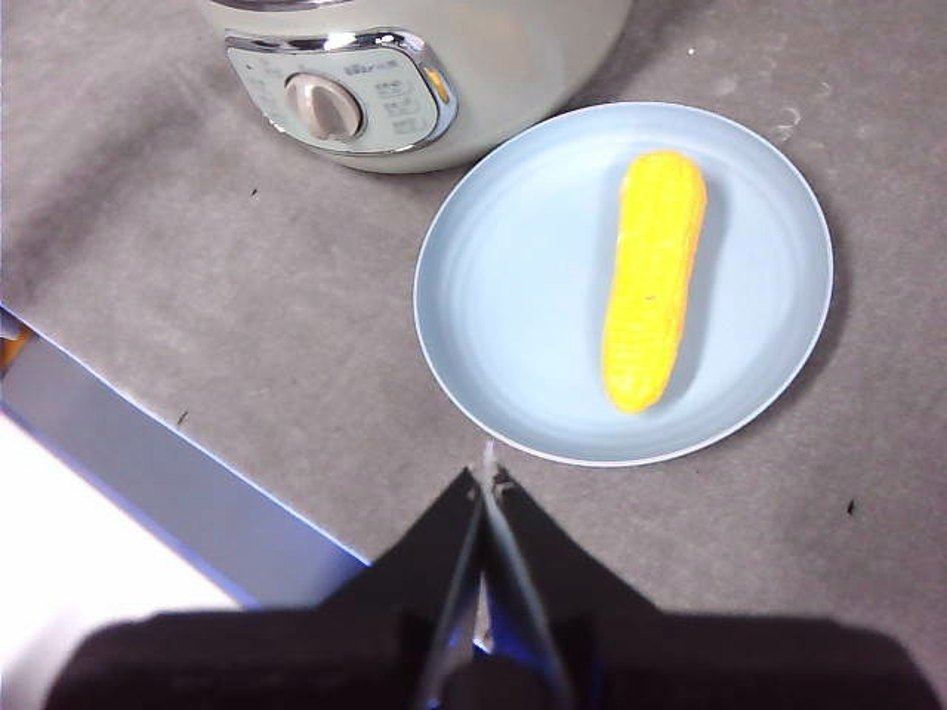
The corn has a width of 0.034 metres.
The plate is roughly 0.199 metres across.
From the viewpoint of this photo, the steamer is 0.327 metres away.
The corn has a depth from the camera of 0.301 metres.
